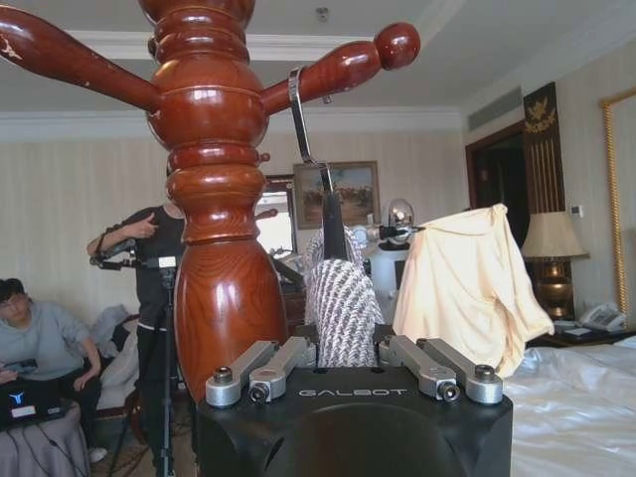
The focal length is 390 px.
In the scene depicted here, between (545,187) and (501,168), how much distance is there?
3.244 feet

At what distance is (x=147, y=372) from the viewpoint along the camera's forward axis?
1979 millimetres

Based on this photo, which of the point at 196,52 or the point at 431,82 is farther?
the point at 431,82

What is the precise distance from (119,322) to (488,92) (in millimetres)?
3711

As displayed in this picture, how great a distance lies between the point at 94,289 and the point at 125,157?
45.50 inches

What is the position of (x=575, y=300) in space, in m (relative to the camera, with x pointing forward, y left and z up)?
(2.795, -1.836, -0.406)

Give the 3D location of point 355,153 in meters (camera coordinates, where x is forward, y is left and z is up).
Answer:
(3.764, -0.337, 0.870)

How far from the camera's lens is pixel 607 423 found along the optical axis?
1223 mm

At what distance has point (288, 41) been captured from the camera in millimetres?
2600

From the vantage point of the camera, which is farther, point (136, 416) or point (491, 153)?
point (491, 153)

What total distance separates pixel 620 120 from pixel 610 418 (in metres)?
1.939

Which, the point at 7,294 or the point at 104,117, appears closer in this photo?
the point at 7,294

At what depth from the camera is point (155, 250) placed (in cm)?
200.8

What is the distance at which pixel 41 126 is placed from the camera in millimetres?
3223

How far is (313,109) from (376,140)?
2.200 ft

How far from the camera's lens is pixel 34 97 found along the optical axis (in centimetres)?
291.3

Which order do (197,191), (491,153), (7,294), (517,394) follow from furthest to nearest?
(491,153)
(7,294)
(517,394)
(197,191)

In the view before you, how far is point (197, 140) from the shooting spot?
264mm

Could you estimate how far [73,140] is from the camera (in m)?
3.271

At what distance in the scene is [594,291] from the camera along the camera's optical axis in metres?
2.633

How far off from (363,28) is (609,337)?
2.381 metres

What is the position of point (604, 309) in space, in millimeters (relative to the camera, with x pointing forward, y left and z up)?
(2389, -1747, -402)

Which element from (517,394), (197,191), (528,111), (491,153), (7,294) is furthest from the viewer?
(491,153)
